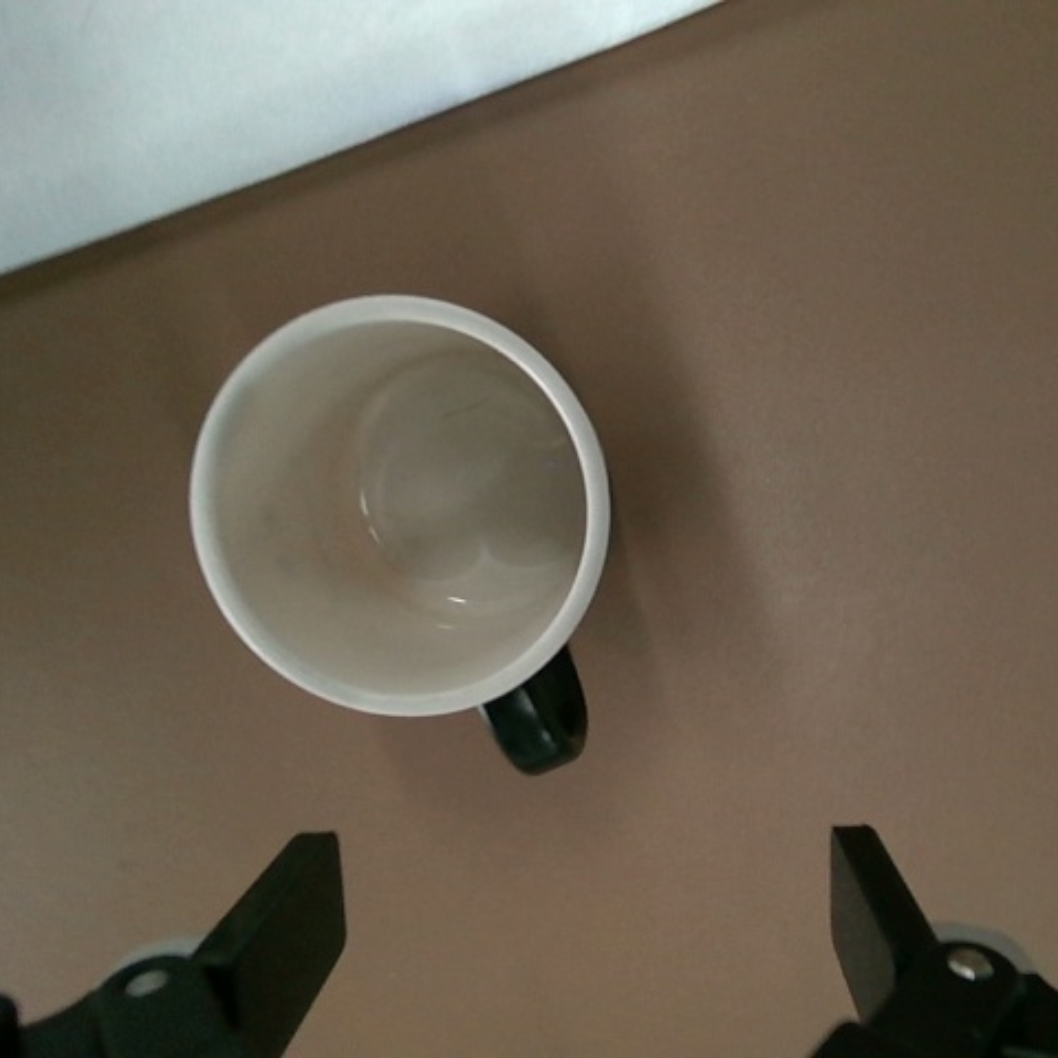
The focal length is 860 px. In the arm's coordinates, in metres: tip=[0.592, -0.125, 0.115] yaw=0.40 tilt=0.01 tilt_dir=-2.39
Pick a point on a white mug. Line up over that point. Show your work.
White mug: at (400, 503)
Where the gripper would land: (612, 670)
Offset right in the picture ≈ -0.069 m
Offset up in the picture ≈ 0.056 m
Picture right, in the arm's axes = (cos(yaw), sin(yaw)) = (cos(0.40), sin(0.40)) = (0.921, 0.389)
Picture up, in the arm's axes = (-sin(yaw), cos(yaw)) = (-0.389, 0.921)
Move = offset right × picture right + offset up × picture up = -0.069 × (0.921, 0.389) + 0.056 × (-0.389, 0.921) = (-0.085, 0.025) m
Goal = tip + move = (0.592, -0.125) + (-0.085, 0.025) = (0.507, -0.100) m
Distance to move = √((-0.085)² + 0.025²) = 0.089 m
Lined up already (within 0.02 m)? 0.089 ≥ 0.02, so no
